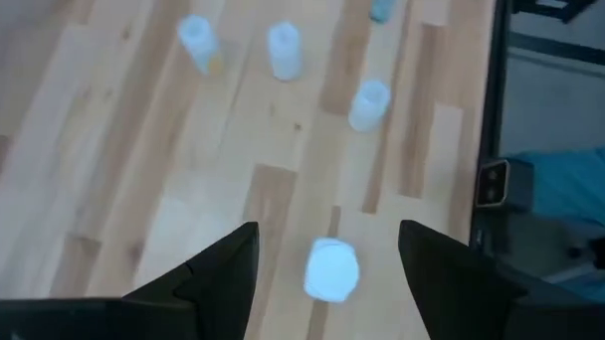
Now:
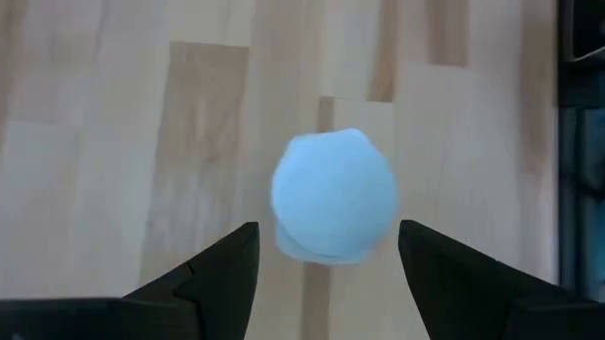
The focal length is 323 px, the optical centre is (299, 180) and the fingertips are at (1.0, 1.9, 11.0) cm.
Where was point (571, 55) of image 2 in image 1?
[477, 202]
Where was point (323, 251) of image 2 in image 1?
[326, 294]
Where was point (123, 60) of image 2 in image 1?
[228, 170]
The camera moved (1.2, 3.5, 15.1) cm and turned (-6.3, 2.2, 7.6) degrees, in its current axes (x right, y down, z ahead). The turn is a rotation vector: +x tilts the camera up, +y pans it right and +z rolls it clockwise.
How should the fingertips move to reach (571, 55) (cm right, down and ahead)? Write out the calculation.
Match in image 1: (477, 202)
Lens distortion: small
Corrected for the turn = (477, 202) rotated by (6.3, -2.2, -7.6) degrees = (461, 144)
Parallax in x = 461 - 571 = -110 px
Pixels from centre = 461 - 299 = 162 px
Depth = (focal length * move right - pixels from centre * move ahead) / parallax = (323 * 1.2 - 162 * 15.1) / (-110) = (387.6 - 2446.2) / (-110) = -2058.6 / (-110) = 18.7 cm
Right of the camera: about 16.0 cm
Down from the camera: about -7.4 cm
From the fingertips = (right, down, depth) - fingertips = (16.0, -7.4, 18.7) - (1.0, 1.9, 11.0) = (15.0, -9.3, 7.7) cm
Between the fingers? no
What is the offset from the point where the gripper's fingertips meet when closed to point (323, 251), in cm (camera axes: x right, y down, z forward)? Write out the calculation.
Match in image 1: (326, 294)
Lens distortion: small
Corrected for the turn = (326, 294) rotated by (6.3, -2.2, -7.6) degrees = (325, 252)
Parallax in x = 325 - 323 = 2 px, too small to triangulate
Depth by eye: about 10.3 cm
Right of the camera = (x - centre x) * depth / focal length = (323 - 299) * 10.3 / 323 = 0.8 cm
Down from the camera = (y - centre y) * depth / focal length = (251 - 180) * 10.3 / 323 = 2.3 cm
From the fingertips = (right, down, depth) - fingertips = (0.8, 2.3, 10.3) - (1.0, 1.9, 11.0) = (-0.2, 0.4, -0.7) cm
Between the fingers? yes
